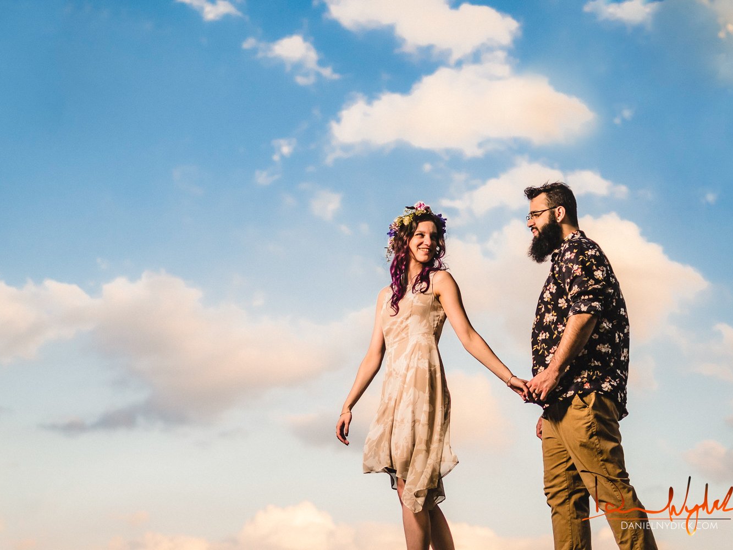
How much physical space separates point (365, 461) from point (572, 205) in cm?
228

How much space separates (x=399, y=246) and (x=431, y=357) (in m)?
0.90

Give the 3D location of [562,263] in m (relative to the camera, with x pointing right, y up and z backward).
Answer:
(1.27, 0.07, -4.85)

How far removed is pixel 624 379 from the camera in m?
4.73

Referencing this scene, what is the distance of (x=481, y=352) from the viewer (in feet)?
16.6

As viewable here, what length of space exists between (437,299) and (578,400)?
1186 mm

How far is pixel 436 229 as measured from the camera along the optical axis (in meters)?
5.61

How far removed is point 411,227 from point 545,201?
1.01 m

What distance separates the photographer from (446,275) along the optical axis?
5243 millimetres

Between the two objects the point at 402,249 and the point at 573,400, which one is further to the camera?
the point at 402,249

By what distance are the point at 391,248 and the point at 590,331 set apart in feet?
5.51

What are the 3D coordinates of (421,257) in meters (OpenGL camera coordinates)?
(0.40, 0.13, -5.42)

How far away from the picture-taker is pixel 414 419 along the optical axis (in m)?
5.09

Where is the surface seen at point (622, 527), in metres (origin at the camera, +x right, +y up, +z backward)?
(1.50, -1.48, -4.38)

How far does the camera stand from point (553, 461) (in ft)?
15.8

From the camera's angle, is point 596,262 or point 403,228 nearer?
point 596,262

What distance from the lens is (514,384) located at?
4.87 meters

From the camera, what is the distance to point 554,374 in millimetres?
4592

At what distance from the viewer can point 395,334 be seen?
532cm

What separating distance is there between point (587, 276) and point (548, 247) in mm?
502
